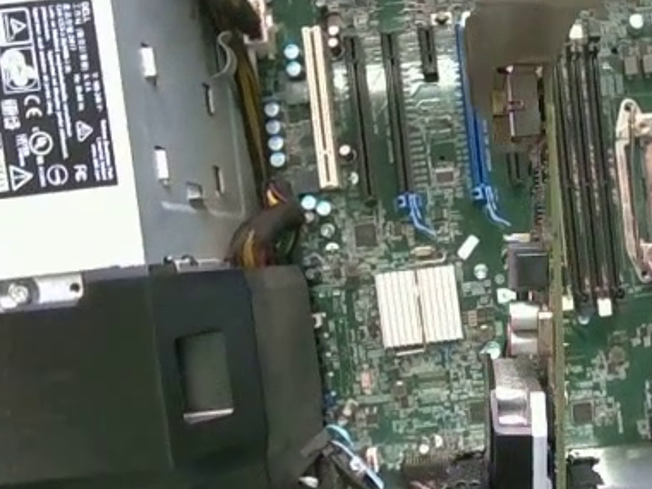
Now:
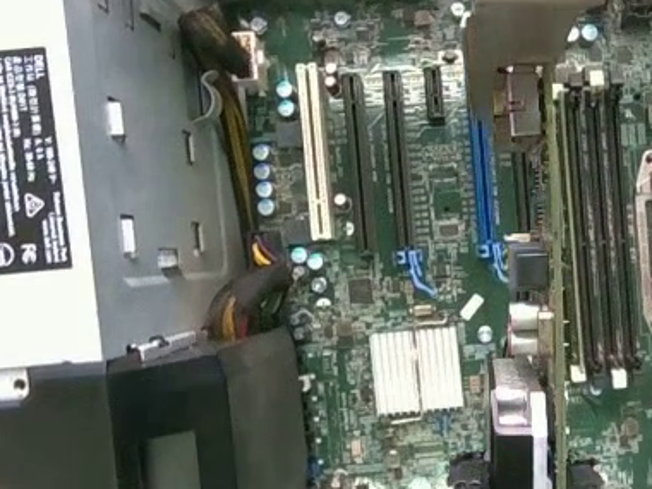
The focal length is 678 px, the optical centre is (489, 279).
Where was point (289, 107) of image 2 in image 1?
[296, 67]
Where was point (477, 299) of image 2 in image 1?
[473, 239]
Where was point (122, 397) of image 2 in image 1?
[162, 298]
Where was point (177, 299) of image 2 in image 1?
[203, 228]
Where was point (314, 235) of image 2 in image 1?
[322, 184]
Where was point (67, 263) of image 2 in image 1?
[113, 180]
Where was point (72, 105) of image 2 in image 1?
[114, 44]
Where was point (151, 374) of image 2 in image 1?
[186, 281]
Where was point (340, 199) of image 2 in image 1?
[345, 150]
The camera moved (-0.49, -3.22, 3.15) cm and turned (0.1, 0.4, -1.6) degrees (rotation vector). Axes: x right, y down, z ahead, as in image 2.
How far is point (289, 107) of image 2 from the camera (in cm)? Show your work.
Same point in image 1: (296, 67)
Lens distortion: small
Corrected for the turn = (296, 67) rotated by (-0.1, -0.4, 1.6) degrees = (297, 63)
Parallax in y = 63 - 107 = -44 px
Pixels from centre = 63 - 279 = -216 px
Depth = (focal length · move down - pixels from centre · move ahead) / parallax = (678 · (-3.22) - (-216) · 3.15) / (-44) = (-2183.16 - (-680.4)) / (-44) = -1502.76 / (-44) = 34.2 cm
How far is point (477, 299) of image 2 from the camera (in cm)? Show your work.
Same point in image 1: (473, 239)
Lens distortion: small
Corrected for the turn = (473, 239) rotated by (-0.1, -0.4, 1.6) degrees = (469, 240)
Parallax in y = 240 - 299 = -59 px
Pixels from centre = 240 - 279 = -39 px
Depth = (focal length · move down - pixels from centre · move ahead) / parallax = (678 · (-3.22) - (-39) · 3.15) / (-59) = (-2183.16 - (-122.85)) / (-59) = -2060.31 / (-59) = 34.9 cm
